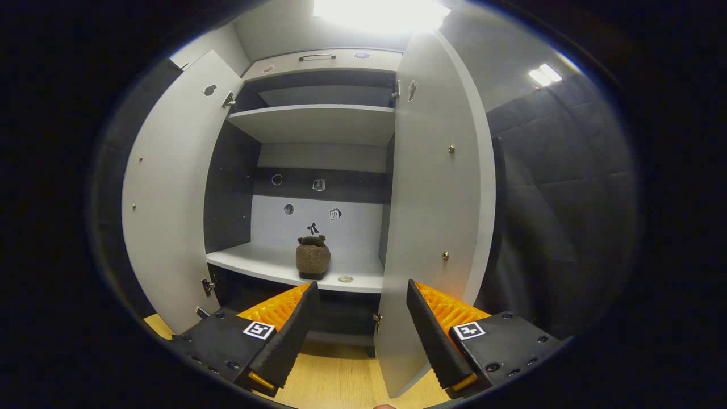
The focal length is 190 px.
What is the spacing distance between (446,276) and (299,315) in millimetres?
111

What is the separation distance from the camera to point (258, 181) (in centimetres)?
63.4

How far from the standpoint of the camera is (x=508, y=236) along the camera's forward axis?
2.101 ft

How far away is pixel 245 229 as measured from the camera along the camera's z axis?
58.6 centimetres

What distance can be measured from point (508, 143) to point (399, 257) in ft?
3.01

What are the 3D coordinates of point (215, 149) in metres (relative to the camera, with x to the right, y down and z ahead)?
(-0.418, -0.190, 0.359)

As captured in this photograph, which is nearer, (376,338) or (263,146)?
(376,338)

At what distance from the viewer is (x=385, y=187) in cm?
63.3

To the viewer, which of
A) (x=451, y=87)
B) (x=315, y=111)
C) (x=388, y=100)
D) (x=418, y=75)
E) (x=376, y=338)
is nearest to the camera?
(x=451, y=87)

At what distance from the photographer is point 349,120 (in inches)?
17.71

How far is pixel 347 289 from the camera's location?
1.135 ft

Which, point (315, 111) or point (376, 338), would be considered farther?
point (315, 111)

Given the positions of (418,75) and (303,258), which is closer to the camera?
(418,75)

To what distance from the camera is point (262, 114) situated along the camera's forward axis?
38.9 centimetres

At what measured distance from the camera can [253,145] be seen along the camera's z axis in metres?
0.57

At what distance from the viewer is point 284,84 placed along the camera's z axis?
1.393ft

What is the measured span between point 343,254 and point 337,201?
0.719 ft

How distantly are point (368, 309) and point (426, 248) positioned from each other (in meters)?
0.49

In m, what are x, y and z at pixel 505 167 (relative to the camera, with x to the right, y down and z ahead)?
(0.708, -0.236, 0.684)

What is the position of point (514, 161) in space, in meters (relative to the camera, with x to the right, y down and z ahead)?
(0.731, -0.263, 0.623)

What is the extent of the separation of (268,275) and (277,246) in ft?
0.99

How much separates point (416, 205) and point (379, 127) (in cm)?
37.9

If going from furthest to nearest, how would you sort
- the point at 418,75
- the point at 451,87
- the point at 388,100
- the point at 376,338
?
1. the point at 388,100
2. the point at 376,338
3. the point at 418,75
4. the point at 451,87
